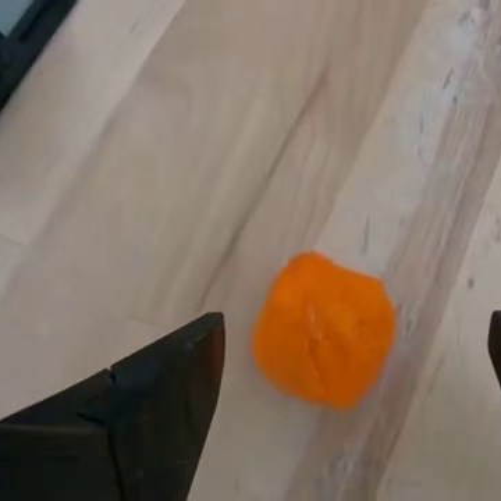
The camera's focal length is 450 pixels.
[request] sideways and vertical correction to aim the gripper at the small orange fruit? Measure in centimeters. Answer in JSON. Use signs: + is left and up.
[reply] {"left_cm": 0.8, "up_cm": -0.3}
[request] Tell me the distance between the camera and the small orange fruit. Measure in centimeters. Answer in JSON.
[reply] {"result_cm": 11.4}
